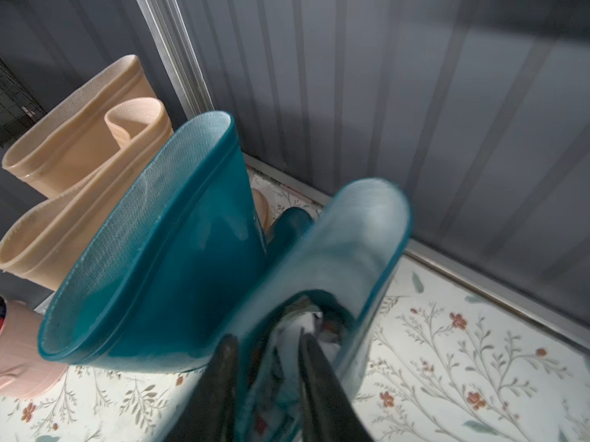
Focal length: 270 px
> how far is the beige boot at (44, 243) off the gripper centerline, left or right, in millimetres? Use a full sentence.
Laterally, the beige boot at (44, 243) lies away from the gripper tips by 138 mm to the left.
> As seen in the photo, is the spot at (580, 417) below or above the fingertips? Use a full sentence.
In the photo, the spot at (580, 417) is below the fingertips.
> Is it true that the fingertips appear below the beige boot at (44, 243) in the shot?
Yes.
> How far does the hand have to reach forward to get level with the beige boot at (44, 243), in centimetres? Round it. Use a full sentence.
Moving straight along its axis, the tool tip reaches the level of the beige boot at (44, 243) after 7 cm.
